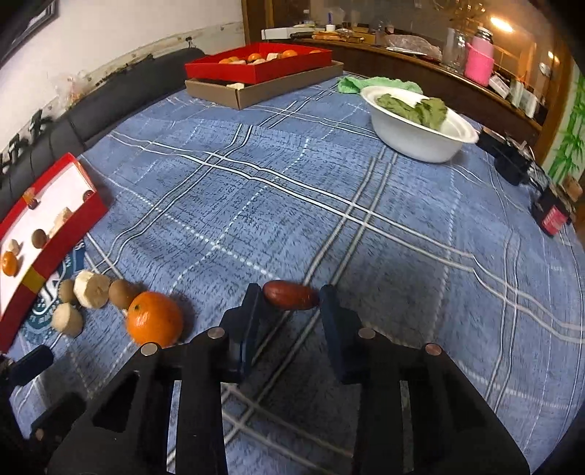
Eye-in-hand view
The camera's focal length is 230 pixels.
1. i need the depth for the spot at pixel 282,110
Around 292 mm
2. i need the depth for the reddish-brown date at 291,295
Around 116 mm
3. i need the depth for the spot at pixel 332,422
Around 85 mm
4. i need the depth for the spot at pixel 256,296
Around 107 mm
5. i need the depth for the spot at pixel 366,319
Around 119 mm
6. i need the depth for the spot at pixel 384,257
Around 144 mm
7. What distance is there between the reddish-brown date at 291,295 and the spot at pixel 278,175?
Around 120 mm
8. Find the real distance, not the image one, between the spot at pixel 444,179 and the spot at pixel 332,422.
Around 240 mm
